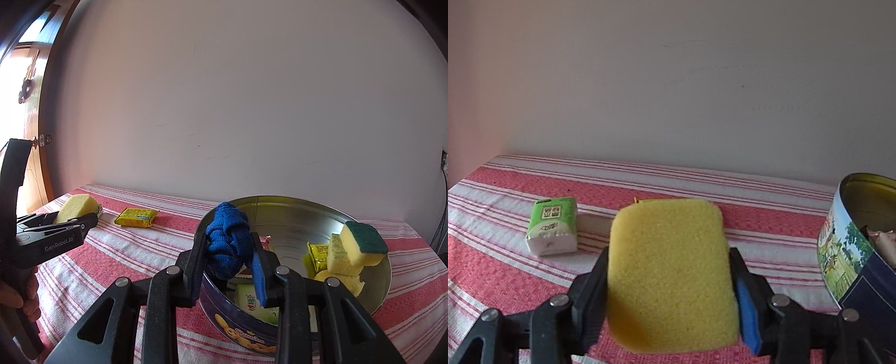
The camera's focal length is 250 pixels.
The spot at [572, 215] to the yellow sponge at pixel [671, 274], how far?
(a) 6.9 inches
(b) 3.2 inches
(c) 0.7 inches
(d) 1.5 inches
(a)
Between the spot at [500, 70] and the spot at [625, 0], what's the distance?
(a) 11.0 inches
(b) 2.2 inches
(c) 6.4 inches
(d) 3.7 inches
(a)
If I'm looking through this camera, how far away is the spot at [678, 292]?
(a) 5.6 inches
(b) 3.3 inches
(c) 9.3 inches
(b)
